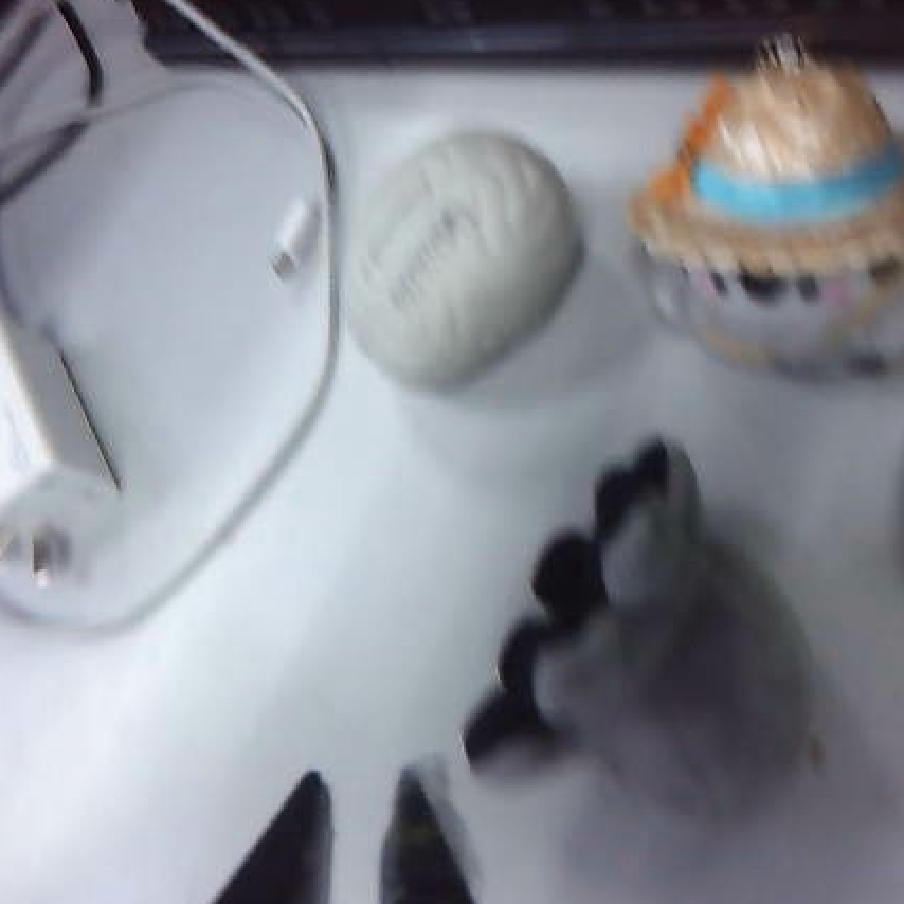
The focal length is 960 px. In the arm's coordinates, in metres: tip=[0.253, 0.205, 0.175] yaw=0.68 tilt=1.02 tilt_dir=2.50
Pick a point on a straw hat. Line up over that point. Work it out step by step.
Straw hat: pixel (790, 181)
Where the gripper would land: (658, 822)
Gap right in the picture ≈ 0.048 m
Gap up in the picture ≈ 0.120 m
Picture right, in the arm's axes = (cos(yaw), sin(yaw)) = (cos(0.68), sin(0.68)) = (0.778, 0.629)
Picture up, in the arm's axes = (-sin(yaw), cos(yaw)) = (-0.629, 0.778)
Move = gap right × picture right + gap up × picture up = 0.048 × (0.778, 0.629) + 0.120 × (-0.629, 0.778) = (-0.038, 0.124) m
New position = tip + move = (0.253, 0.205) + (-0.038, 0.124) = (0.215, 0.329) m
Length of the move = √((-0.038)² + 0.124²) = 0.130 m
Already lined up (within 0.02 m)? 0.130 ≥ 0.02, so no
